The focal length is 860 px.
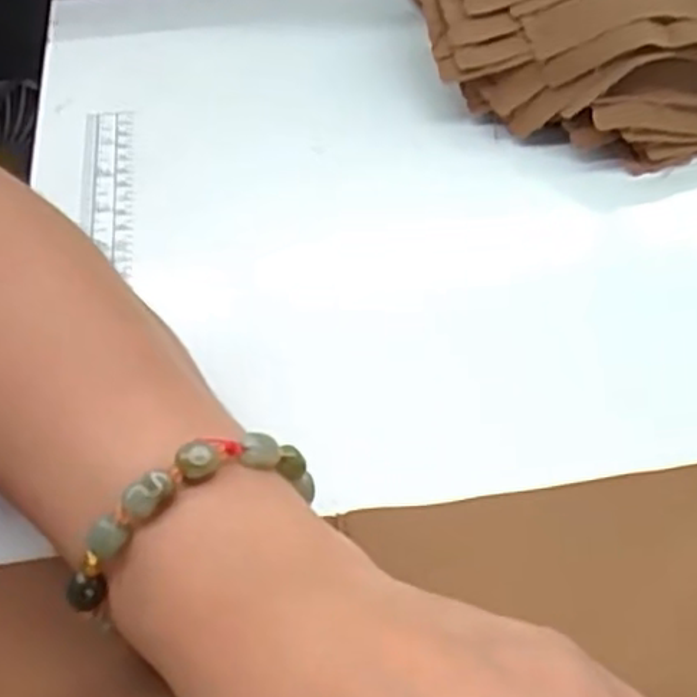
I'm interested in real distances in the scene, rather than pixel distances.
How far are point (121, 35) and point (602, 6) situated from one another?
0.857 ft

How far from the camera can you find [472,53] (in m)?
0.408

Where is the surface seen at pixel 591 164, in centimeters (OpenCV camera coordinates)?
(11.5, -8.7, 39.9)

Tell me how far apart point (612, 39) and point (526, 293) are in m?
0.130

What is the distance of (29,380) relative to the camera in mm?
242

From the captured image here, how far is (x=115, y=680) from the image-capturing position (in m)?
0.251

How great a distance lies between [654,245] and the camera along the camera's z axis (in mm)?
409

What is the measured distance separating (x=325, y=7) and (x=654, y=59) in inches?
7.94

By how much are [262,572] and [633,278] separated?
282 millimetres

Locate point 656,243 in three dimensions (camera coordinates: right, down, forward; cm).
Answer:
(14.9, -5.1, 40.9)

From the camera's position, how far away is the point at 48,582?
270 mm

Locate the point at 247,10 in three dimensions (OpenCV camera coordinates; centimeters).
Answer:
(-5.8, -19.7, 49.7)

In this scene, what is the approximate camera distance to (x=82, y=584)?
226mm

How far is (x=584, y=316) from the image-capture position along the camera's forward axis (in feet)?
1.444

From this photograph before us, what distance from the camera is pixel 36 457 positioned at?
9.41 inches

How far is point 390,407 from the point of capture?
500 millimetres
